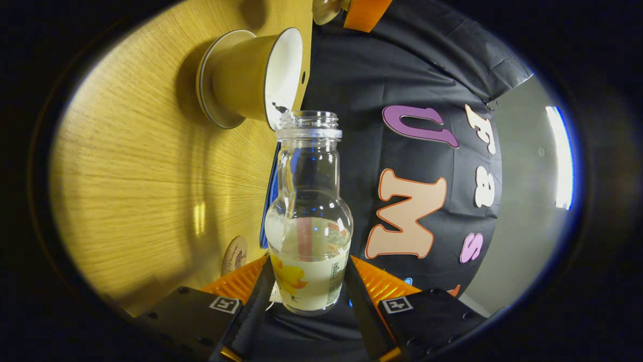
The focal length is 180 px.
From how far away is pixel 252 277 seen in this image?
9.4 centimetres

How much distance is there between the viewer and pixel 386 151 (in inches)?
23.72

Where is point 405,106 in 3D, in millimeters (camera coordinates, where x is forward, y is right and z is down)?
(607, 358, -355)

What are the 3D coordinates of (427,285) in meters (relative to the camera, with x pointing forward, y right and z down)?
(0.535, 0.495, 0.537)

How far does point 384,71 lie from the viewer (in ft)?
2.077

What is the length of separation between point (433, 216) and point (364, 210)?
1.005 feet

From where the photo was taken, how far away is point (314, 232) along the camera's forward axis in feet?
0.304

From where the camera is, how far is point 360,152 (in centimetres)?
60.2

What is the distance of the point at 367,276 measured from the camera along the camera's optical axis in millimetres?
101

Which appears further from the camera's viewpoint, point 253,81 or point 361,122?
point 361,122

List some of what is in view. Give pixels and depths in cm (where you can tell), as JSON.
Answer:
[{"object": "round coaster", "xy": [235, 255]}, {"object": "bottle", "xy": [309, 210], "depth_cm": 9.5}, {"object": "lid knob", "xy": [326, 3]}, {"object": "cup", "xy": [246, 75], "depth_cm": 7.2}]

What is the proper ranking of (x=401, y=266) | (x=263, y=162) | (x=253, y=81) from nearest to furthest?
(x=253, y=81)
(x=263, y=162)
(x=401, y=266)

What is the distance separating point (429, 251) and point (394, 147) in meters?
0.501

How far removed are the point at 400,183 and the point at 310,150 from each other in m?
0.577

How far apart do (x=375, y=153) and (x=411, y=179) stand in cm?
18.0

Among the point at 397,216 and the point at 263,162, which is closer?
the point at 263,162

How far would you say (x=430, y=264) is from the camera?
1.803 feet

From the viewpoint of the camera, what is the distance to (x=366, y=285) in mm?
90
